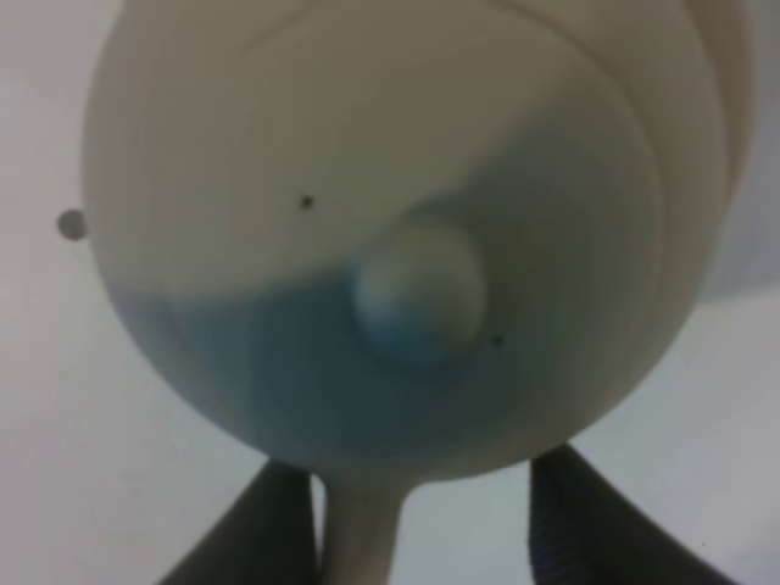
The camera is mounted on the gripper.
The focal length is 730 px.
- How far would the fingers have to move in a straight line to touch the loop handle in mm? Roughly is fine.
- about 17 millimeters
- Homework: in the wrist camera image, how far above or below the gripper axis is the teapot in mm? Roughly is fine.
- 49 millimeters up
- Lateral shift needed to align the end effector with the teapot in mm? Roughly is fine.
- 4 millimeters left
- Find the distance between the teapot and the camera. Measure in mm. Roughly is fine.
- about 81 millimeters
